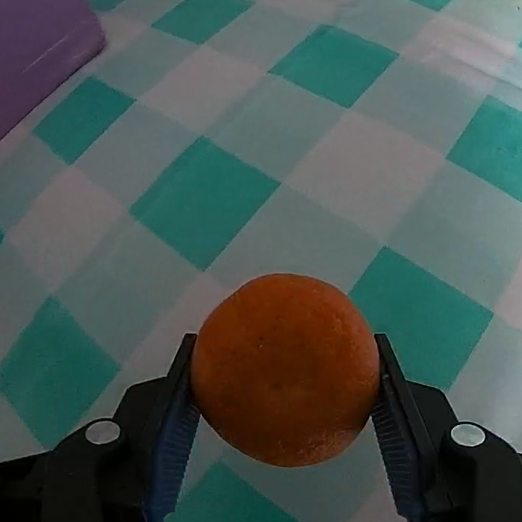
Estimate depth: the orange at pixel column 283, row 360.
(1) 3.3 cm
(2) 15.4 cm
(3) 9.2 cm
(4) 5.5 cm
(3) 9.2 cm
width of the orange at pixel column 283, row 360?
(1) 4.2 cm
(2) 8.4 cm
(1) 4.2 cm
